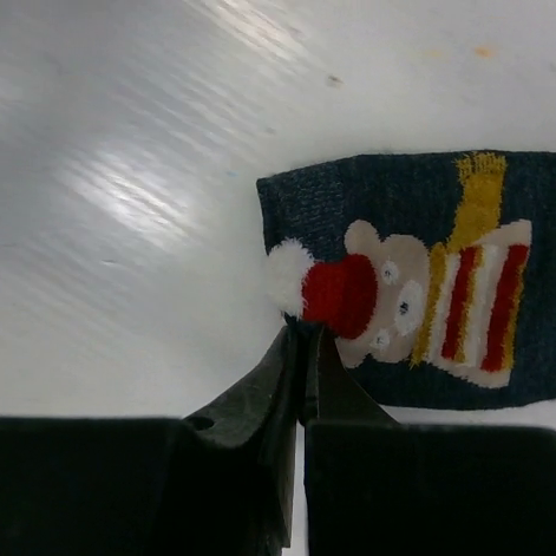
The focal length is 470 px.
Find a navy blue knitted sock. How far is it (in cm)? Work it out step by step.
Position in the image: (481, 280)
Edge pixels: (474, 152), (474, 407)
Apparent span = 407 - 152 = 255 px
True span ≈ 8.3 cm
Distance = focal length * true span / apparent span = 470 * 8.3 / 255 = 15.3 cm
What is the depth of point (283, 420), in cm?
7.7
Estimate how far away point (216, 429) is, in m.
0.07
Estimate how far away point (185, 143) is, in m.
0.14
